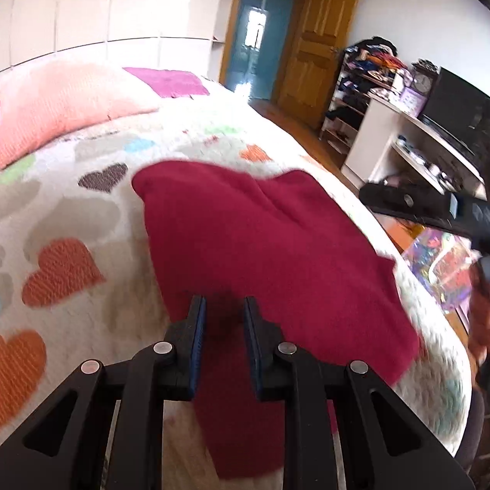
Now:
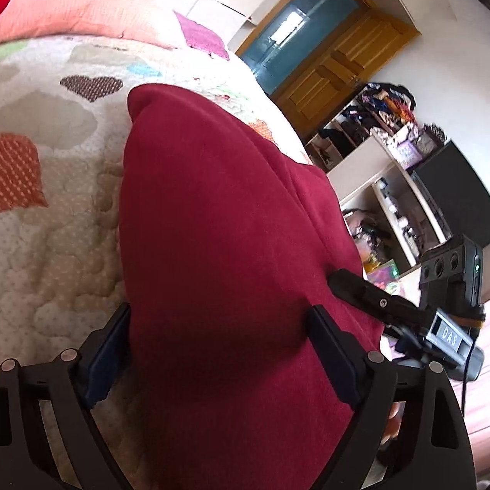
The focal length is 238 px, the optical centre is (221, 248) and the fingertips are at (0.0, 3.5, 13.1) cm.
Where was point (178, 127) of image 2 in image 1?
[173, 201]
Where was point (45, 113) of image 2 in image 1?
[78, 214]
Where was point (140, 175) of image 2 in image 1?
[160, 244]
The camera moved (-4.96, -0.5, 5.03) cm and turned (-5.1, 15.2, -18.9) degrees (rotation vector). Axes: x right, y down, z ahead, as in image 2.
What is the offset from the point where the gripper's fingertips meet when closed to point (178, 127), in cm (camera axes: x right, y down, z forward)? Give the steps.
Same point in image 1: (173, 201)
Lens distortion: large, but it mostly cancels out here
Corrected for the turn = (173, 201) rotated by (5.1, -15.2, 18.9) degrees = (125, 148)
Parallax in x = 125 - 178 = -53 px
Pixels from centre = 125 - 221 = -96 px
Depth = (focal length * move right - pixels from centre * move ahead) / parallax = (238 * (-4.96) - (-96) * 5.03) / (-53) = (-1180.48 - (-482.88)) / (-53) = -697.6 / (-53) = 13.2 cm
Right of the camera ≈ -2.7 cm
Down from the camera ≈ -7.4 cm
Offset = (right, down, depth) - fingertips = (-2.7, -7.4, 13.2) - (0.0, 3.5, 13.1) = (-2.7, -10.9, 0.1) cm
Would closing now pinch that exact spot? no
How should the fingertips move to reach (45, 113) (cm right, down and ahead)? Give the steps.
Same point in image 1: (78, 214)
Lens distortion: too large to triangulate
Estimated depth ≈ 14.4 cm
Right of the camera ≈ -15.7 cm
Down from the camera ≈ -12.1 cm
Offset = (right, down, depth) - fingertips = (-15.7, -12.1, 14.4) - (0.0, 3.5, 13.1) = (-15.7, -15.6, 1.3) cm
Would closing now pinch that exact spot? no
